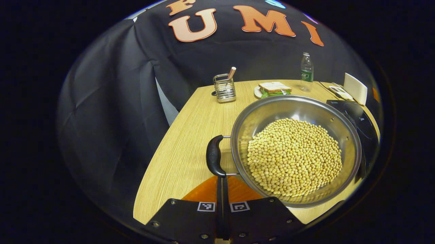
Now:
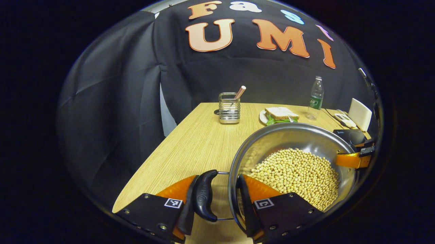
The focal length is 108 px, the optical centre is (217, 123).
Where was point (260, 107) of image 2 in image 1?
[254, 84]
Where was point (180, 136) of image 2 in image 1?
[185, 119]
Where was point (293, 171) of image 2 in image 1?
[291, 137]
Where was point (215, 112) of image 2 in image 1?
[213, 94]
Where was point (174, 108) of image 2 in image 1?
[173, 97]
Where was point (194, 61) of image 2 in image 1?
[184, 51]
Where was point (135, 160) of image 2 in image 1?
[146, 154]
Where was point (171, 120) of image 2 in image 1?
[173, 108]
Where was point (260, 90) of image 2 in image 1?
[253, 70]
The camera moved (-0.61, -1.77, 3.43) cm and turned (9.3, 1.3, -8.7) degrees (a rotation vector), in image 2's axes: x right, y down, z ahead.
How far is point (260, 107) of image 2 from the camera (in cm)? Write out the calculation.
Match in image 1: (254, 84)
Lens distortion: too large to triangulate
Depth ~ 53.0 cm
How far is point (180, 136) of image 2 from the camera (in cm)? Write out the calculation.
Match in image 1: (185, 119)
Lens distortion: small
Corrected for the turn = (185, 119) rotated by (-9.3, -1.3, 8.7) degrees = (182, 132)
Parallax in y = 132 - 136 = -4 px, too small to triangulate
Depth ~ 33.3 cm
